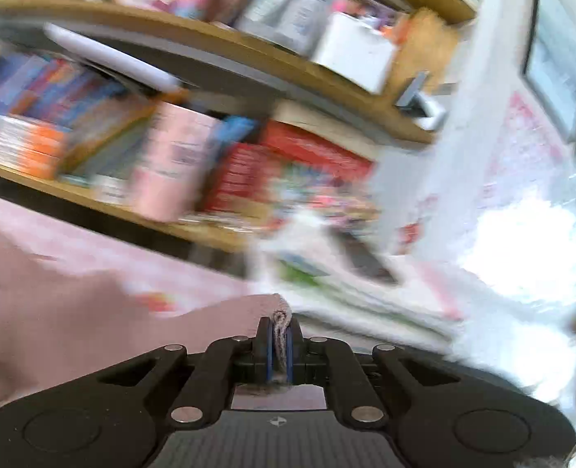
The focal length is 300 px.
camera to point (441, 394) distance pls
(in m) It's 0.06 meters away.
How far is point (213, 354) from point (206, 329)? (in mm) Somewhere around 75 millimeters.
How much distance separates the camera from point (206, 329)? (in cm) I'd estimate 15 centimeters.
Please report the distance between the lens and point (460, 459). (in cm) That's 4 centimeters.
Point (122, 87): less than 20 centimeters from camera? nope
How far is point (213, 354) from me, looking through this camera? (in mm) I'd say 82 millimeters.
